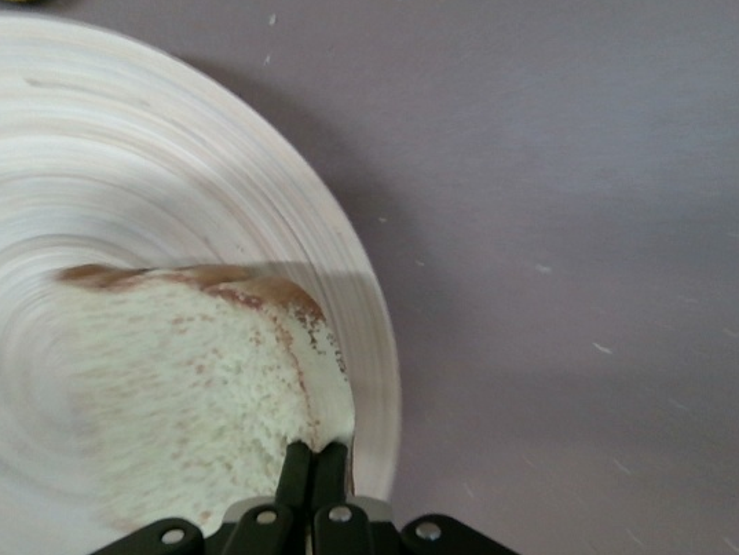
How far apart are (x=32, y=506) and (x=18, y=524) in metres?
0.012

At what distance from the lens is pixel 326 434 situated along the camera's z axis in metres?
0.156

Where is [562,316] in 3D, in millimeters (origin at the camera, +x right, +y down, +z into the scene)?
(86, 17, 240)

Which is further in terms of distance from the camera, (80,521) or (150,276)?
(80,521)

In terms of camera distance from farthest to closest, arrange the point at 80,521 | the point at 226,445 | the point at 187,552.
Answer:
the point at 80,521, the point at 226,445, the point at 187,552

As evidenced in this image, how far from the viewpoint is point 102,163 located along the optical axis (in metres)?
0.209

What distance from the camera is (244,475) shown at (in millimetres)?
182

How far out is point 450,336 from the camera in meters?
0.244

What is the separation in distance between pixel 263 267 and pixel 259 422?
65 millimetres

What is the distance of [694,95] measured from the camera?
221 millimetres

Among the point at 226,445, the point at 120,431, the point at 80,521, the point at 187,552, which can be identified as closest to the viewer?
the point at 187,552

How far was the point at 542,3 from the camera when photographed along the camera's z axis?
0.711ft

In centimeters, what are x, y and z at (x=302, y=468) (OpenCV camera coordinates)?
(-1.8, 5.1, 14.1)

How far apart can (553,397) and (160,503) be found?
175 millimetres

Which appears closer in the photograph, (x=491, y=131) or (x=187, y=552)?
(x=187, y=552)

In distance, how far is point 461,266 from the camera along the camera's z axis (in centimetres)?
23.8

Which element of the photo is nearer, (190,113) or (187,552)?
(187,552)

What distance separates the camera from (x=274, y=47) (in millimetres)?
223

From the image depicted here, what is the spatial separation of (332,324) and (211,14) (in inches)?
5.53

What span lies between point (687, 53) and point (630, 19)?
2.7 centimetres

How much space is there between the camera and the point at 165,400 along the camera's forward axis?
0.646 feet

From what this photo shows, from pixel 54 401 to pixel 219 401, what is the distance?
3.73 inches

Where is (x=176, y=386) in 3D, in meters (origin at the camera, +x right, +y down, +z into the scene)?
(-0.071, 0.040, 0.194)
